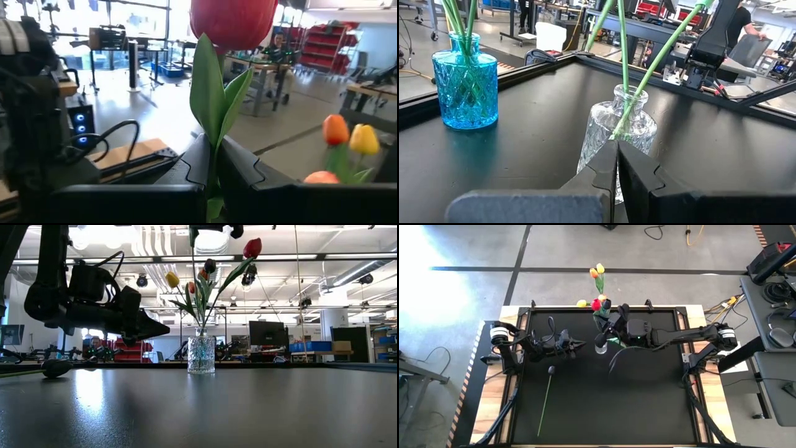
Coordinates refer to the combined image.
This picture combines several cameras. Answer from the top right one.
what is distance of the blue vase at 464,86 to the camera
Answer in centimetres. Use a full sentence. Measured from the camera, the blue vase at 464,86 is 22.4 cm away.
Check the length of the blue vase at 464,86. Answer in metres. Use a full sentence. The real-world length of the blue vase at 464,86 comes to approximately 0.107 m.
